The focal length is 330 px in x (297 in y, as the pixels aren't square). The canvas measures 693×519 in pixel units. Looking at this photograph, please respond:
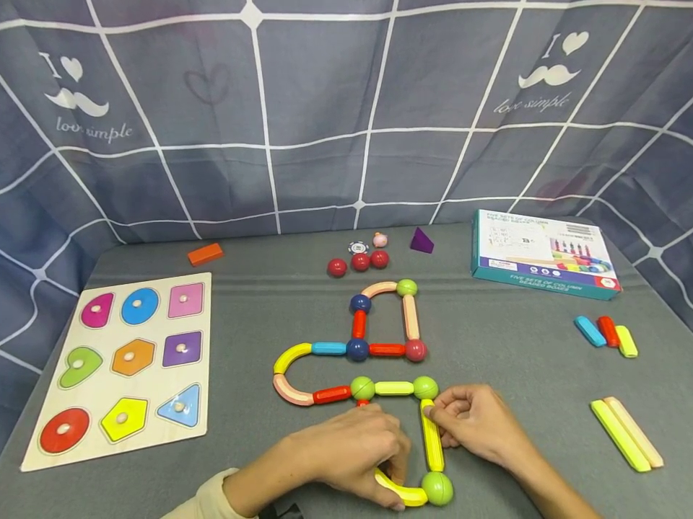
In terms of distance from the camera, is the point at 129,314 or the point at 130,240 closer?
the point at 129,314

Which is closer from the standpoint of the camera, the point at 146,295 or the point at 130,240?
the point at 146,295

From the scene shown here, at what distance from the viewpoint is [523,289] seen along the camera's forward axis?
23.75 inches

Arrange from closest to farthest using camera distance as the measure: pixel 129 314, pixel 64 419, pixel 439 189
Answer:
pixel 64 419 < pixel 129 314 < pixel 439 189

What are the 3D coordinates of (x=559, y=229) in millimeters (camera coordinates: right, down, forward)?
(404, -64, 656)

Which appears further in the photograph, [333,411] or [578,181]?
[578,181]

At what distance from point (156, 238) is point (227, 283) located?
7.90 inches

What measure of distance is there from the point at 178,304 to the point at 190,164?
25.5 cm

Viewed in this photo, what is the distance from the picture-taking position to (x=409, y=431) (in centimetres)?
44.0

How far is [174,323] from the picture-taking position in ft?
1.738

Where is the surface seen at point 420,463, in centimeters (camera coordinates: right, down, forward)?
(9.0, 28.0, 41.7)

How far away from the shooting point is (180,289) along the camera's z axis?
56.9 centimetres

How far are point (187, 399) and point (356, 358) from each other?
24.3 centimetres

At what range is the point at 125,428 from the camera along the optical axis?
16.66 inches

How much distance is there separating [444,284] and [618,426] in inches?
11.80

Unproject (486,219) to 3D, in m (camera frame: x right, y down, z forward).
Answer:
(0.272, -0.086, 0.664)

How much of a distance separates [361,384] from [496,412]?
16.3 centimetres

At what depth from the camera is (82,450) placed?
0.405m

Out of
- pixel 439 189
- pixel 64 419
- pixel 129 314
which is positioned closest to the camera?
pixel 64 419

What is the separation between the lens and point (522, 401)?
0.472 metres

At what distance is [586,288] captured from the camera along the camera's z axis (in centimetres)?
57.9

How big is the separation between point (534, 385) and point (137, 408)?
1.816 feet

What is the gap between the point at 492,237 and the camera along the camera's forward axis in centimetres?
63.5
